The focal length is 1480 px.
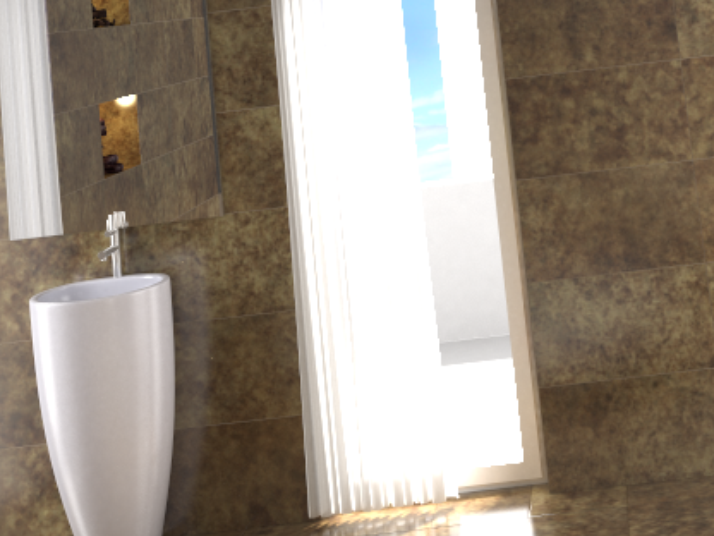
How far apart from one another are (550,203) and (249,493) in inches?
56.7

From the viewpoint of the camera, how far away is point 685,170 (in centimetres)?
534

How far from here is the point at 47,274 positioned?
5.75m

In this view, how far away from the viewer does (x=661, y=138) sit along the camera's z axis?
17.5ft

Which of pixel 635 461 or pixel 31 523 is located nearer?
pixel 635 461

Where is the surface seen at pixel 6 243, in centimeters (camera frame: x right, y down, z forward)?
(-125, -11, 576)

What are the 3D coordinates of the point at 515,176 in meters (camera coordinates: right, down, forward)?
(0.56, -0.30, 5.44)

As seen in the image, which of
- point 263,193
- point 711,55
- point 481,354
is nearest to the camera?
point 711,55

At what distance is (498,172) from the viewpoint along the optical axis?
5546 millimetres

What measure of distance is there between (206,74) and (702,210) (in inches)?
72.6

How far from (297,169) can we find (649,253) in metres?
1.29

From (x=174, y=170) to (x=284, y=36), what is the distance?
2.02ft

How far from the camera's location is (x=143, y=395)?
539 centimetres

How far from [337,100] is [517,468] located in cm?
145

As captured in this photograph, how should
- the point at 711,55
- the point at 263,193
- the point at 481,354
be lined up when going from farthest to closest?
the point at 481,354 > the point at 263,193 > the point at 711,55

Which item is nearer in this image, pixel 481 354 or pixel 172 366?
pixel 172 366

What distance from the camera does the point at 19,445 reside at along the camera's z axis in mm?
5871

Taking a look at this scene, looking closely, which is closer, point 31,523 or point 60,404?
point 60,404

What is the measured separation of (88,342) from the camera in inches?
209

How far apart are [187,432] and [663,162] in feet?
6.29

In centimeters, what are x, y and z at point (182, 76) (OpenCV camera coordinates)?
(-64, -67, 554)

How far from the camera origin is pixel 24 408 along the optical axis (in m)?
5.84

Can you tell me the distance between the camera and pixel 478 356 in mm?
7817
